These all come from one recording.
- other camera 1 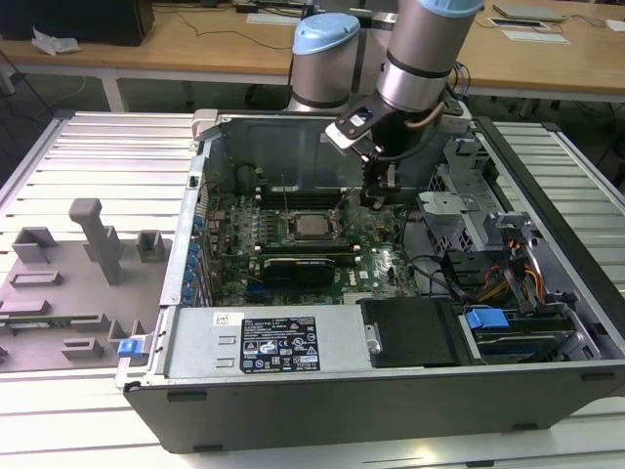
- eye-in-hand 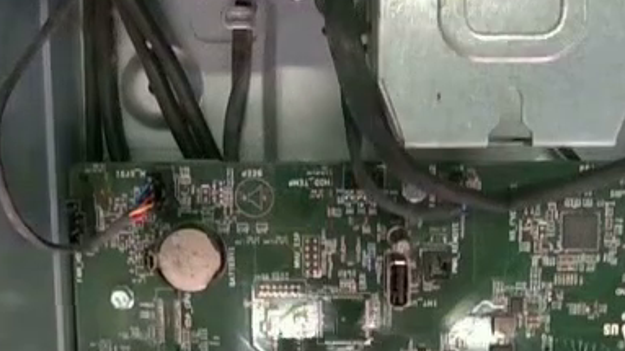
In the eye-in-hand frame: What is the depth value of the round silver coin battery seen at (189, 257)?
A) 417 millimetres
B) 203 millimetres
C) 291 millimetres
B) 203 millimetres
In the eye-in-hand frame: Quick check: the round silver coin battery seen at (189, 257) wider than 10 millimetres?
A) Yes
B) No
A) Yes
